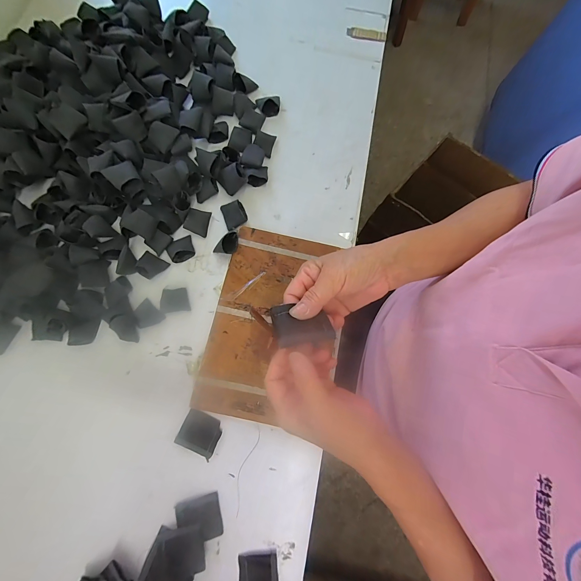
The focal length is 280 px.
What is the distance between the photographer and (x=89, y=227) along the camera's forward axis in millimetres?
411

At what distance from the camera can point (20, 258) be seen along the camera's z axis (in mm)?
406

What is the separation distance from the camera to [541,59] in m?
1.239

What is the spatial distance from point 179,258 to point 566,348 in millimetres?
442

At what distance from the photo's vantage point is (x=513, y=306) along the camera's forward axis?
0.715 feet

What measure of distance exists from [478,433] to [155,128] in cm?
55.2

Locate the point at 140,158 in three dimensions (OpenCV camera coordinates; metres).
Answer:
(-0.230, -0.203, 0.436)

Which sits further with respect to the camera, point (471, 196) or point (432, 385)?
point (471, 196)

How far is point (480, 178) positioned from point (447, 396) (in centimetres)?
90.4

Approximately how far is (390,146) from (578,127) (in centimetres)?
67.7

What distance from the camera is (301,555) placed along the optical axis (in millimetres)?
363

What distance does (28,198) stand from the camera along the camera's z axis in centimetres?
45.9

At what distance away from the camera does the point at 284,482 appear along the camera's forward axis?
1.253ft

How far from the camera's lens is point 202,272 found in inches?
17.38

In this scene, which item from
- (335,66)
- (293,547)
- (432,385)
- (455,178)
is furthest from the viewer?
(455,178)

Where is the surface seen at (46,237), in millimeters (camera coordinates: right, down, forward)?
(-364, -79, 425)

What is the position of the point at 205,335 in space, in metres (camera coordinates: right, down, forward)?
(-0.125, 0.066, 0.420)

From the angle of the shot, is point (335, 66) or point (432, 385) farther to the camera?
point (335, 66)

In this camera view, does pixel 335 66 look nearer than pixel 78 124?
No

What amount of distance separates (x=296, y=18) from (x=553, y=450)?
0.779 metres

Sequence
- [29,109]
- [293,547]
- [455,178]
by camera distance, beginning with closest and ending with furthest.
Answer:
[293,547] → [29,109] → [455,178]

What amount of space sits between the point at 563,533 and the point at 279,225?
42.3 centimetres

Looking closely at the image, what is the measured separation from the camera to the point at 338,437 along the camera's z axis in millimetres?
229
